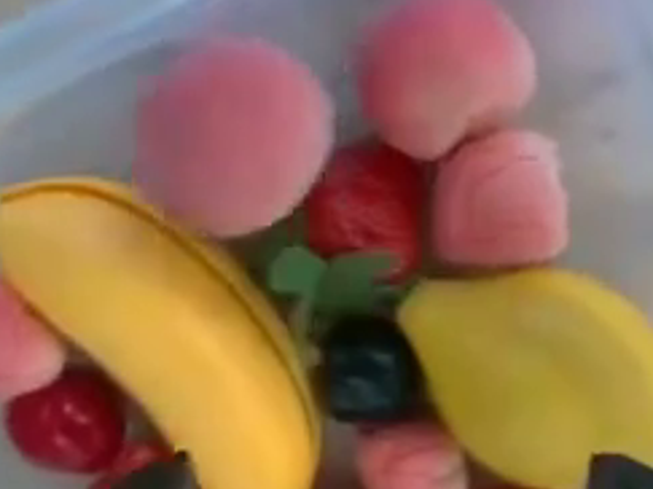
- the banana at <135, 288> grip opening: 0.033 m
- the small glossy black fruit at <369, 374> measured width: 0.022 m
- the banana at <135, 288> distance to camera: 0.167 m
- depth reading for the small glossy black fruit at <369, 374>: 0.185 m
